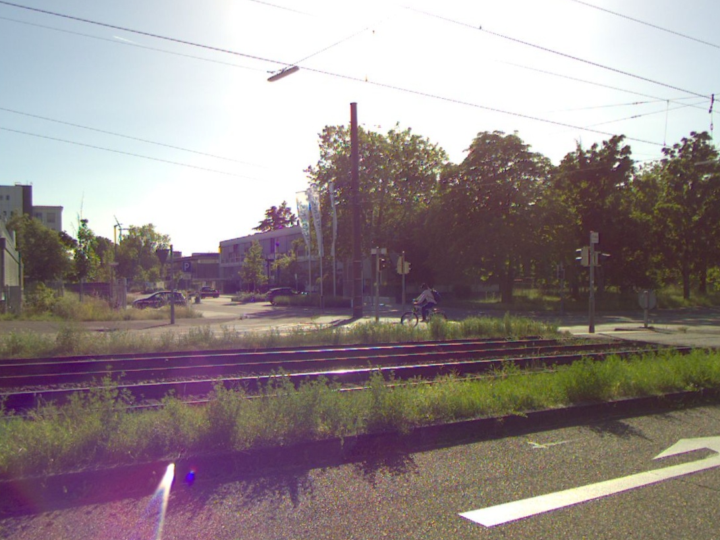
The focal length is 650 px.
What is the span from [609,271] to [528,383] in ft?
178

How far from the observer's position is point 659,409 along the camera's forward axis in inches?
325

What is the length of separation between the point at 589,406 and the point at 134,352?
8.09 metres

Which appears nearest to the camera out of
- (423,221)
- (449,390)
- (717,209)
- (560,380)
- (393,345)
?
(449,390)

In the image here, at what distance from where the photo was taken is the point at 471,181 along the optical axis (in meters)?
48.8

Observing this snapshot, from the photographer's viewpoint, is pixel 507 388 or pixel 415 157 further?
pixel 415 157

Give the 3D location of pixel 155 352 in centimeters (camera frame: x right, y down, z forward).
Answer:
(-383, 149, 1173)

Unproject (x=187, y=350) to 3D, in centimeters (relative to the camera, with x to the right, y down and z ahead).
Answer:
(-353, 157, 1285)

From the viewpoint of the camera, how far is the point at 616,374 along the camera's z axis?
29.1 ft

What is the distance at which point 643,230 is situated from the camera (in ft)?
183

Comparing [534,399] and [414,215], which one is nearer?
[534,399]

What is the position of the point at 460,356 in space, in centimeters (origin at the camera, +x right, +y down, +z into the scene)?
(179, 154, 1240)

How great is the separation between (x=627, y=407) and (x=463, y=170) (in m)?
42.9

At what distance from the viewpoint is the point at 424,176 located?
202 feet

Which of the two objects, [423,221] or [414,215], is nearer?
[423,221]

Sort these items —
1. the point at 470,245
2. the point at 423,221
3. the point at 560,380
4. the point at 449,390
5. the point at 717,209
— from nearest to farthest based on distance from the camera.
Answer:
1. the point at 449,390
2. the point at 560,380
3. the point at 470,245
4. the point at 423,221
5. the point at 717,209

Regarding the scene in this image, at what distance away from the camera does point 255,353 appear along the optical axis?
42.8 feet

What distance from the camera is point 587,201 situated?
1979 inches

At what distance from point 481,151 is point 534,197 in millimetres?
5110

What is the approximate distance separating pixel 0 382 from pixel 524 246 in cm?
4279

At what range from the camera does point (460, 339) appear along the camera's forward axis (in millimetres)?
16809

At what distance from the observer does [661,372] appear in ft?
30.6

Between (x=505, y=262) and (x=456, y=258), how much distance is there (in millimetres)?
4555
